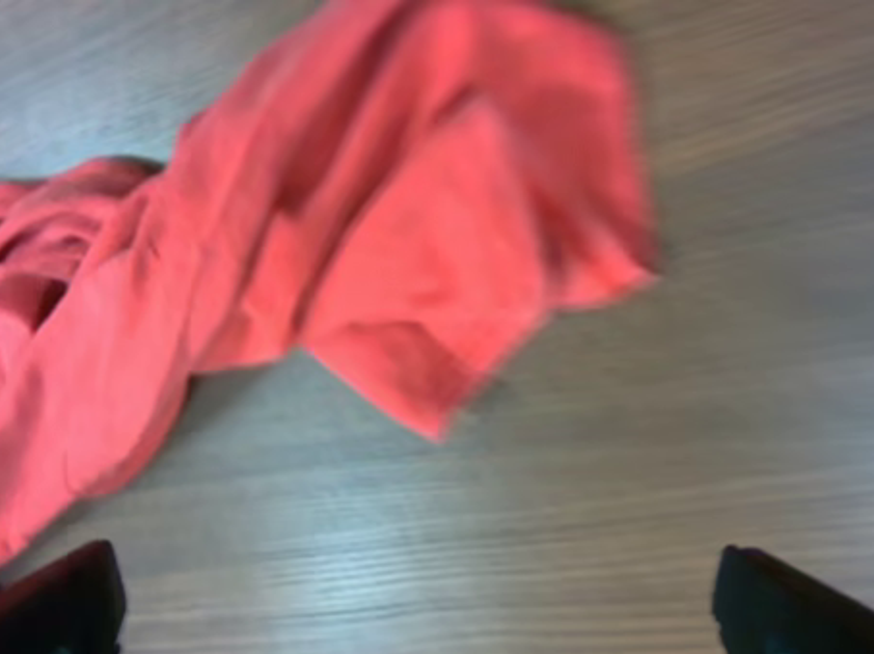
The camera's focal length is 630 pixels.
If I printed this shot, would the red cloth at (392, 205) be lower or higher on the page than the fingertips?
The red cloth at (392, 205) is higher in the shot.

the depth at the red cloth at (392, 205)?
20.1 centimeters from the camera.

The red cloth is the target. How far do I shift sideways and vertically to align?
1.3 centimeters left and 2.9 centimeters up to line up with the red cloth.

